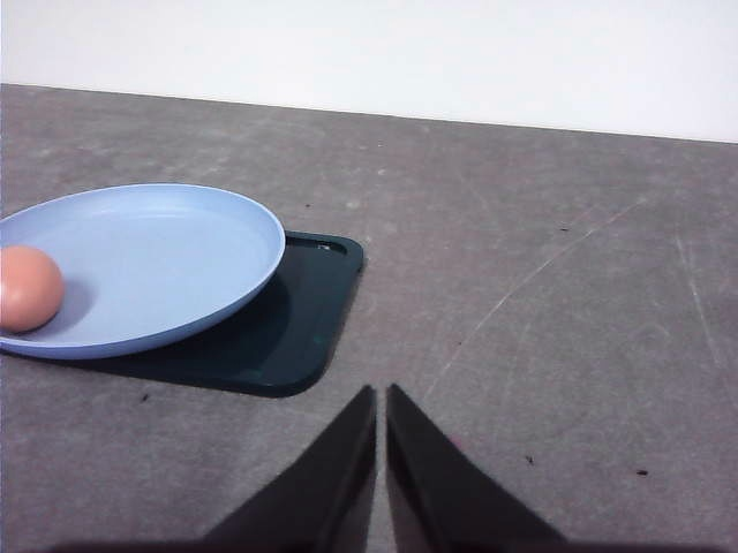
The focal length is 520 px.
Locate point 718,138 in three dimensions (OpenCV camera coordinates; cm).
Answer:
(43.7, -17.6, 67.3)

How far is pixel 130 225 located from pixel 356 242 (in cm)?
17.1

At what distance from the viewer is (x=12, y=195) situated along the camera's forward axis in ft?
1.501

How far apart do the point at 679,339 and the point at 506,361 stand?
118 millimetres

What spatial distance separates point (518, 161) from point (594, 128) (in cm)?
17.3

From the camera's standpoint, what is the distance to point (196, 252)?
1.222 feet

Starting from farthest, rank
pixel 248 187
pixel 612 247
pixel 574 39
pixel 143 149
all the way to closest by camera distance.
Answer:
pixel 574 39
pixel 143 149
pixel 248 187
pixel 612 247

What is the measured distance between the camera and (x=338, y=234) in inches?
16.81

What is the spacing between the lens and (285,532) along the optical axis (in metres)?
0.067

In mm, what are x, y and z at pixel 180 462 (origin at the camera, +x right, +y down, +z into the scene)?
(-91, 86, 240)

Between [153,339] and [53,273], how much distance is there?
82 millimetres

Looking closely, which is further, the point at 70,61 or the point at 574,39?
the point at 70,61

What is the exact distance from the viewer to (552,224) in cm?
46.0

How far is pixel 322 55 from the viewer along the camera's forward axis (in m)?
0.678

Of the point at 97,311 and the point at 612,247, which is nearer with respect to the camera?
the point at 97,311

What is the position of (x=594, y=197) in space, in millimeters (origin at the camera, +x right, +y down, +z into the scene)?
(211, -76, 513)

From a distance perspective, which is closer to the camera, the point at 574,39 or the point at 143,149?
the point at 143,149

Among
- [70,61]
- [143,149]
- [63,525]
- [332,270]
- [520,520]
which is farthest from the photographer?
[70,61]

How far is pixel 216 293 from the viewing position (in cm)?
33.4

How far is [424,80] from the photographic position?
680 mm

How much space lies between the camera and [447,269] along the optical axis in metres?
0.390

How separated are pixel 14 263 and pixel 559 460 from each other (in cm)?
30.3

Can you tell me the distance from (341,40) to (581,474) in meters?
0.592
